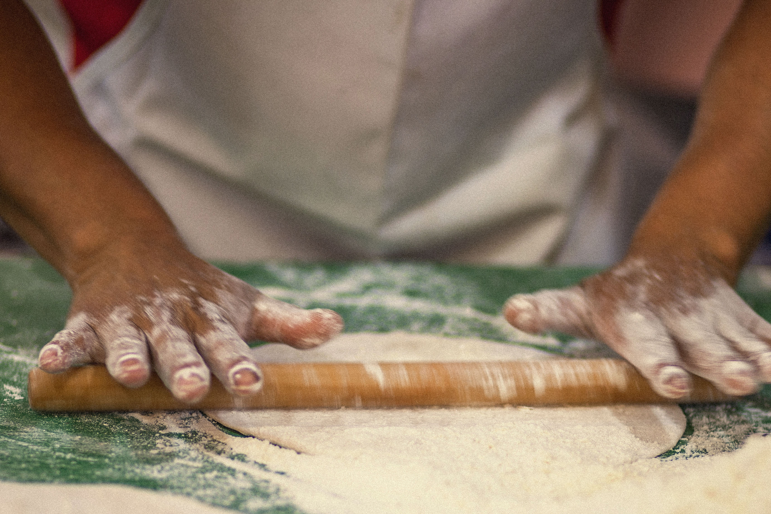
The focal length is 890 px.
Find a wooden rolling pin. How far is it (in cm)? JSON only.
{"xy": [380, 385], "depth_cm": 53.6}
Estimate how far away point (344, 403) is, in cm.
53.8
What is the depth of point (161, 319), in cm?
51.7
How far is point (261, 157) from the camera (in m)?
0.787
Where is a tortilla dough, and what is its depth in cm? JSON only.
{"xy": [459, 421], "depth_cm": 53.3}
